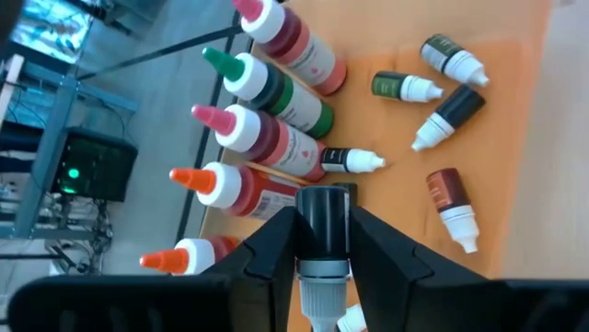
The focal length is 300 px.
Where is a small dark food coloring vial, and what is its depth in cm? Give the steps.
Pixel: (448, 195)
Endpoints: (439, 171), (471, 251)
Size in pixels = sqrt((471 - 439)**2 + (251 - 171)**2) = 86 px
Actual size ~ 4.8 cm
Distance = focal length * actual size / size in pixels = 300 * 4.8 / 86 = 16.7 cm
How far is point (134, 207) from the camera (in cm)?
220.8
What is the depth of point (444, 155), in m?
0.192
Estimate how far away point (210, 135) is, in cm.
180.7
